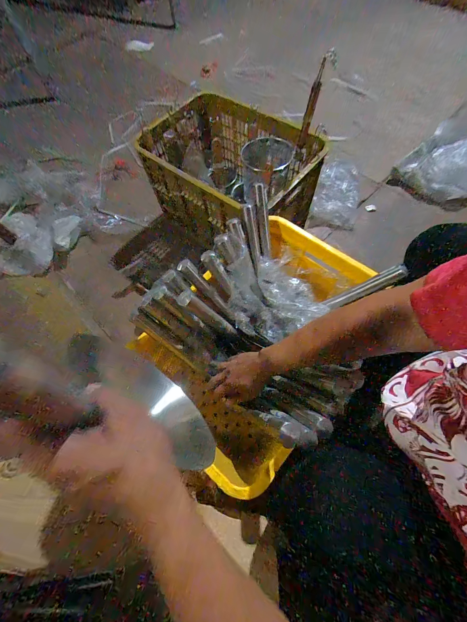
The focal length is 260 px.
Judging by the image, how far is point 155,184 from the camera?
880mm

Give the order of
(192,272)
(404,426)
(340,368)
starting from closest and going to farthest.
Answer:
(404,426) → (340,368) → (192,272)

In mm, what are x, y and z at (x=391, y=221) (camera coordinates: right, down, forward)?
(676, -384, 1093)

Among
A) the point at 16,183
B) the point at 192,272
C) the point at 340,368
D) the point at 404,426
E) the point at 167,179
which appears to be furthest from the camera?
the point at 16,183

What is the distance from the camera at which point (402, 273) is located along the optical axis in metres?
0.484

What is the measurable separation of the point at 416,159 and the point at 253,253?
1014 mm

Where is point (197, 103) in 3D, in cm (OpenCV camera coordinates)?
(-12.0, -69.5, 85.5)

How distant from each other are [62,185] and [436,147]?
1576 millimetres

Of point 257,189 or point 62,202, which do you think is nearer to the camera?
point 257,189

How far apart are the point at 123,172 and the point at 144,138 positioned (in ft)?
1.204

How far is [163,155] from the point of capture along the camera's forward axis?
34.67 inches

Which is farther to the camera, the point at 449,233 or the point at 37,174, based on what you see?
the point at 37,174

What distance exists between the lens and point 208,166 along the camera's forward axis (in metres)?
0.937

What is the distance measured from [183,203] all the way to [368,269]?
23.95 inches

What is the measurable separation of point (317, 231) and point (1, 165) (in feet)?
4.127

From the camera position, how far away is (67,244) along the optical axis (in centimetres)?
101.2

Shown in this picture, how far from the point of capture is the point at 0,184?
102.0 cm

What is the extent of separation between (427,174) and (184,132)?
1.031 metres

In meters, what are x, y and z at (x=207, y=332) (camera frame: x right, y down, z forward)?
(-0.061, 0.050, 0.589)

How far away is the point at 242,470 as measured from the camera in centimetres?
43.8

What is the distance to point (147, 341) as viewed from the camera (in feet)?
1.726

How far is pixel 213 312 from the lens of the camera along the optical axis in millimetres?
587

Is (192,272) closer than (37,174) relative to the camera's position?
Yes
